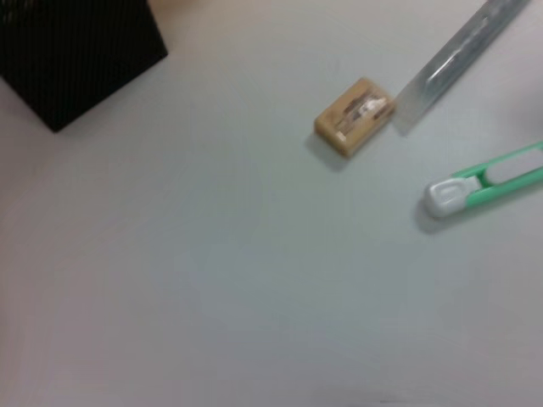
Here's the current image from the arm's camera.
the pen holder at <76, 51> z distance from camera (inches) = 9.0
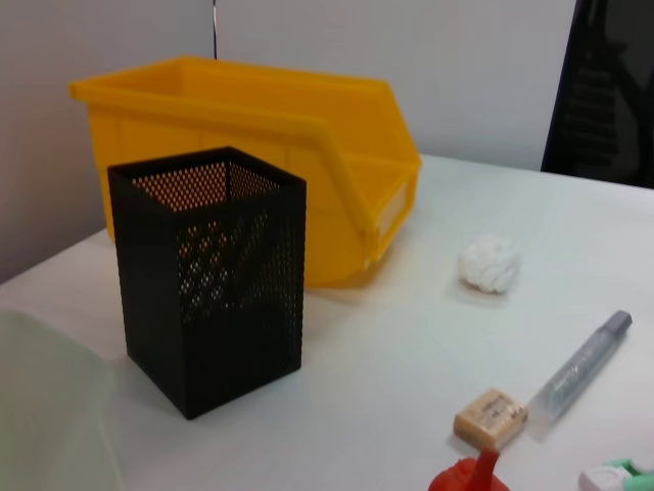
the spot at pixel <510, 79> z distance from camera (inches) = 27.1
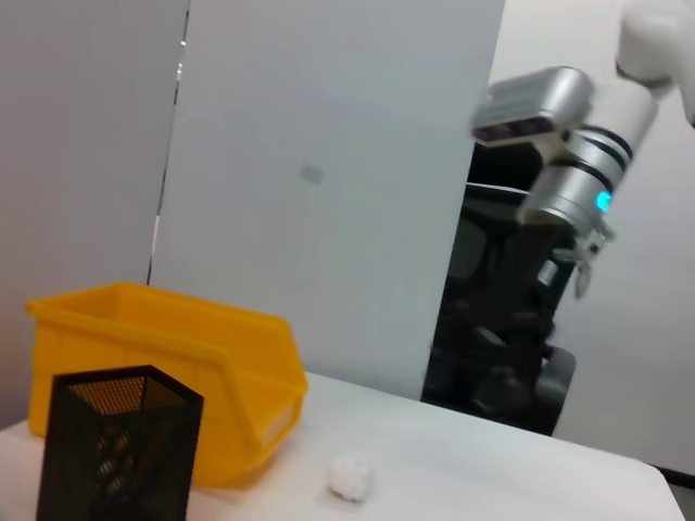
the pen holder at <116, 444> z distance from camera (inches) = 15.5
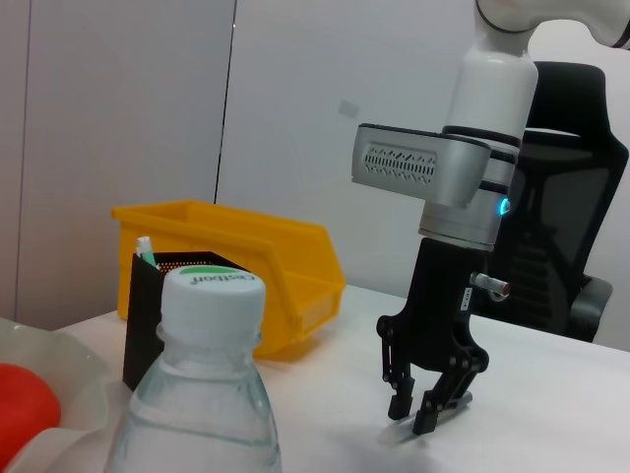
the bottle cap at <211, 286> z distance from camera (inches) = 7.0
